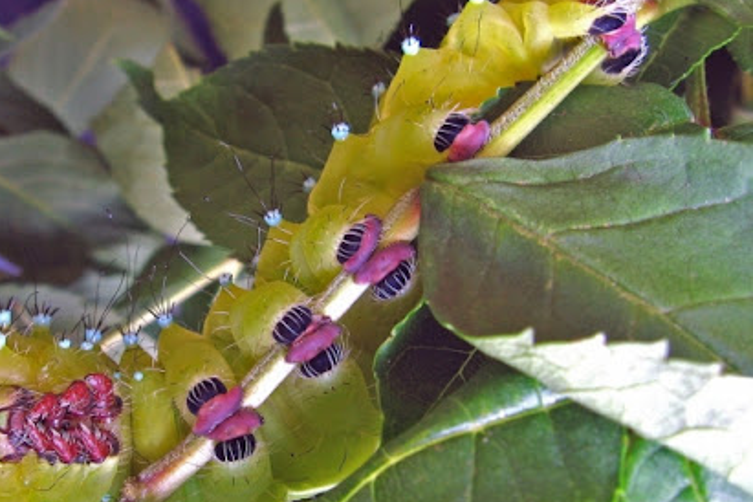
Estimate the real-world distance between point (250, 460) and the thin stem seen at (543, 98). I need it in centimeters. 4.3 cm
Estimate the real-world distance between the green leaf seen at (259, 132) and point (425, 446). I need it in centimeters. 5.8 cm
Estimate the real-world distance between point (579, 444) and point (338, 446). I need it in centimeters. 2.6 cm
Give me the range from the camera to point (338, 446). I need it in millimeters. 148 mm
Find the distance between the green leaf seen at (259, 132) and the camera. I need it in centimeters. 18.1 cm
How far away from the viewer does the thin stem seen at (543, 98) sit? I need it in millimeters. 147 mm
